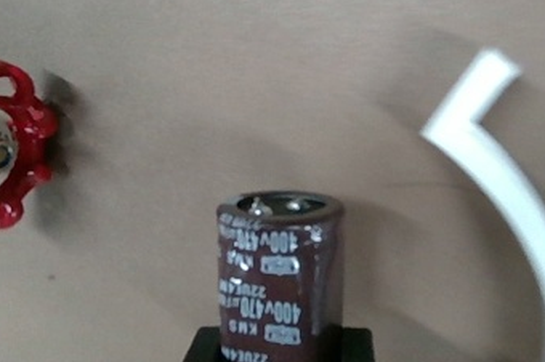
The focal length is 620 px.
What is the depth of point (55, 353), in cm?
20.5
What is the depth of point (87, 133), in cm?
19.1
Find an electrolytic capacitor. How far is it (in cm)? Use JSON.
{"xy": [281, 287], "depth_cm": 13.5}
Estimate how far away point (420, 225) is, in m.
0.175
